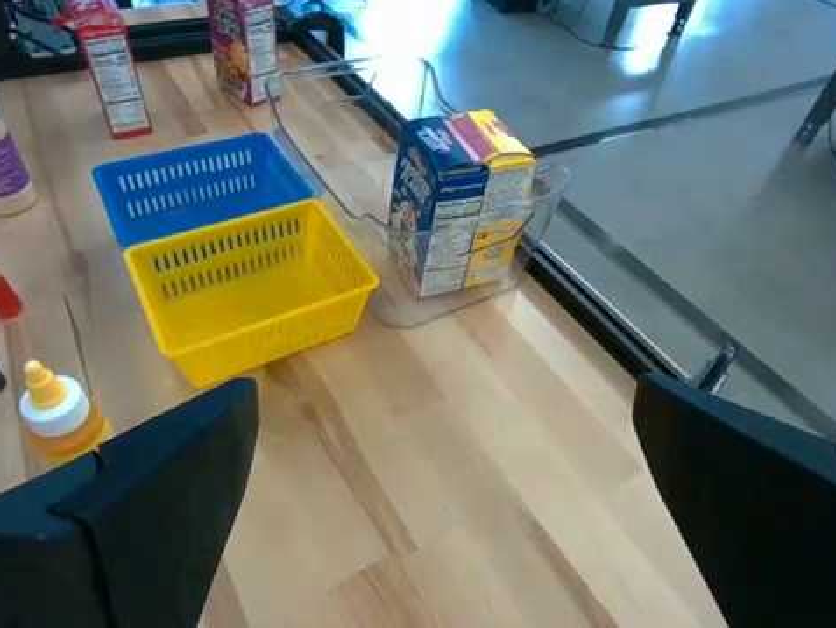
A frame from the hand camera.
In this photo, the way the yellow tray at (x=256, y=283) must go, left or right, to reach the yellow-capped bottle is left.
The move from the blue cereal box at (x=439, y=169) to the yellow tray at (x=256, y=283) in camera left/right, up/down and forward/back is 14.5 cm left, 7.3 cm down and 8.0 cm forward.
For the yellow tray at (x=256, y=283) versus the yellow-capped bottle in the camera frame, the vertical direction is up.
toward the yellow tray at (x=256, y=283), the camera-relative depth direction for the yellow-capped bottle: farther
